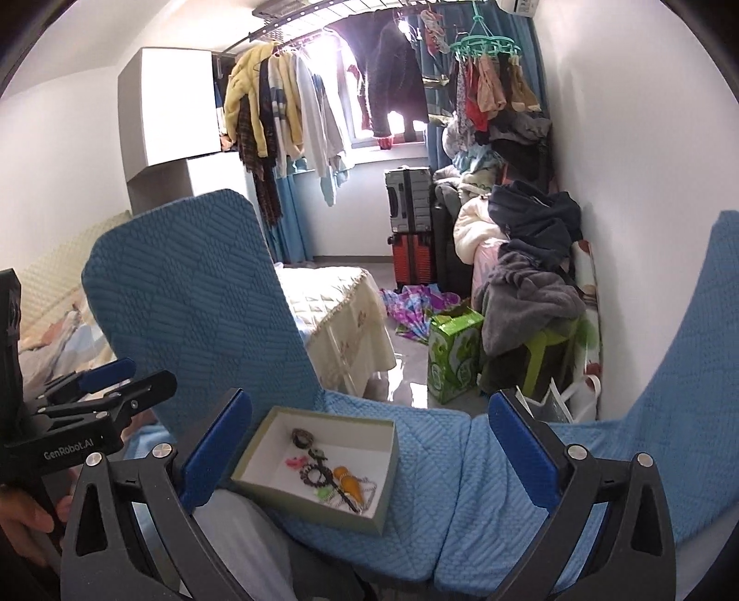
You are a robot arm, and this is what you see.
(1) Depth reading at the cream-covered bed at (336, 296) in centimetres? Round it.
Solution: 86
(2) how far away is the surface at (511, 201) from the camera in this shot
[centimetres] Round it.
Solution: 95
(3) Check which of the surface at (348, 197) and the surface at (377, 309) is farther from the camera.
Solution: surface at (348, 197)
(4) I'd like to know how much farther the surface at (361, 211) is than the surface at (435, 509) from where the camera is. [centimetres] Round it.
Solution: 202
(5) Camera distance of the surface at (498, 470) in centimetres? Round it.
Solution: 41
(6) So how far away from us is the surface at (226, 209) in this picture in centimetres? Round it.
Solution: 43
